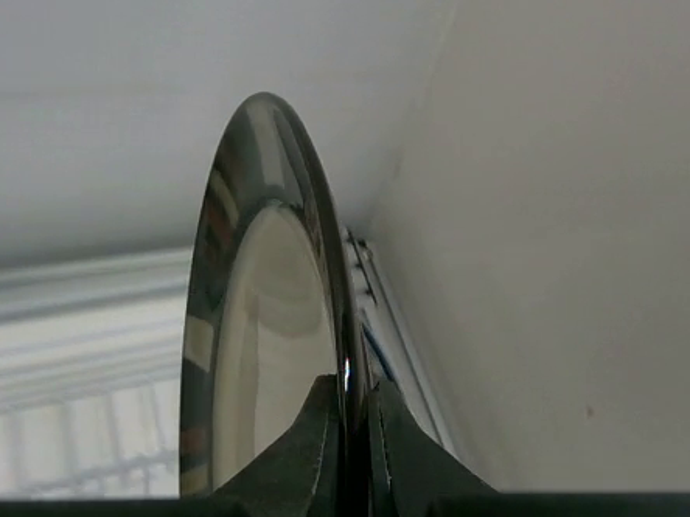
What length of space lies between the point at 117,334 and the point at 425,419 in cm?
26.6

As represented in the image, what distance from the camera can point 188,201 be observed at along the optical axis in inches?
20.27

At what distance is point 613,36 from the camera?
328 mm

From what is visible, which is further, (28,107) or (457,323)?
(457,323)

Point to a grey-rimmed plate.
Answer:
(264, 311)

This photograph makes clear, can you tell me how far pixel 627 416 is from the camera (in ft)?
1.141

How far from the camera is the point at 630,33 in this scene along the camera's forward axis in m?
0.317

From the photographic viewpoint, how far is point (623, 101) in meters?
0.327

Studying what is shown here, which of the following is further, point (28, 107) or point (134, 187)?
point (134, 187)

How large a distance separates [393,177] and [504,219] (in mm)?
164

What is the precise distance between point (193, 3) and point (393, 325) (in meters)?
0.325

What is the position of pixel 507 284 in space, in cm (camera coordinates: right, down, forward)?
(11.8, 1.9, 43.9)

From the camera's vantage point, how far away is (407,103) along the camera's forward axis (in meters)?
0.509

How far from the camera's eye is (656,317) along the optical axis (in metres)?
0.322

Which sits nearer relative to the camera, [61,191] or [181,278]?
[61,191]

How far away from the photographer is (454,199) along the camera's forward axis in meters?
0.488

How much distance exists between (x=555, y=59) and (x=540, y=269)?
0.431 feet

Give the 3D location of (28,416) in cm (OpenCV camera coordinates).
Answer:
(-21.7, 10.9, 41.8)
